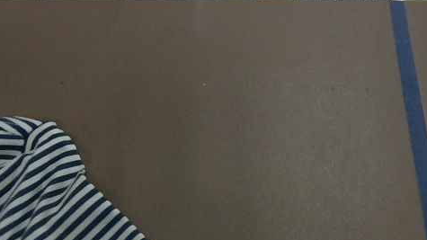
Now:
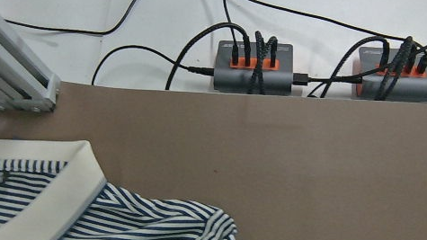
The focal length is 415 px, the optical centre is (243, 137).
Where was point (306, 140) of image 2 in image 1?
[197, 43]
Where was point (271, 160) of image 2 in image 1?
[144, 67]
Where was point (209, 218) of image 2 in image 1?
[30, 133]
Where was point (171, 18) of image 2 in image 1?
out of view
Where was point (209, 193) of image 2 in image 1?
[48, 110]
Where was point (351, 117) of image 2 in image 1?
[263, 16]
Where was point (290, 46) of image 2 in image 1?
out of view
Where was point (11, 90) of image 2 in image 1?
out of view
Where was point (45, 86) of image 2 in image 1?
out of view
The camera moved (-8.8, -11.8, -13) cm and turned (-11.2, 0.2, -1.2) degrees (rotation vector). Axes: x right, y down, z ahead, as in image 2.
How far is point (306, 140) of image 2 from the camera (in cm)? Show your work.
Match in image 1: (197, 43)
Lens distortion: small
With the camera's turn undone = (197, 43) rotated by (11.2, -0.2, 1.2) degrees = (195, -49)
Parallax in y = -49 - 140 = -189 px
Pixels from centre = -49 - 137 = -186 px
Depth = (focal length · move down - pixels from centre · move ahead) / parallax = (415 · (-11.8) - (-186) · (-13)) / (-189) = (-4897 - 2418) / (-189) = -7315 / (-189) = 38.7 cm
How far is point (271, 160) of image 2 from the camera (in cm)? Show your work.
Match in image 1: (144, 67)
Lens distortion: small
With the camera's turn undone = (144, 67) rotated by (11.2, -0.2, 1.2) degrees = (139, -23)
Parallax in y = -23 - 160 = -183 px
Pixels from centre = -23 - 137 = -160 px
Depth = (focal length · move down - pixels from centre · move ahead) / parallax = (415 · (-11.8) - (-160) · (-13)) / (-183) = (-4897 - 2080) / (-183) = -6977 / (-183) = 38.1 cm
